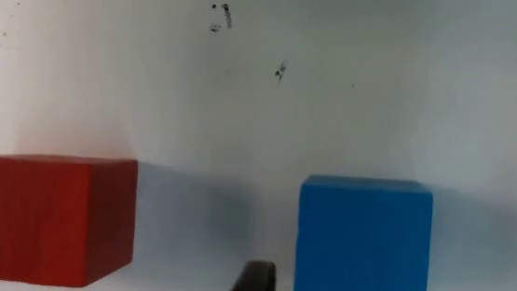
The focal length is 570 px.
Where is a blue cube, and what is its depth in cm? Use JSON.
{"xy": [363, 248], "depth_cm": 21.6}
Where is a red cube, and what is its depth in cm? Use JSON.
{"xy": [61, 218], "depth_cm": 22.7}
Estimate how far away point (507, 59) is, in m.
0.261
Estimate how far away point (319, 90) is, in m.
0.269
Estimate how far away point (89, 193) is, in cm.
22.7
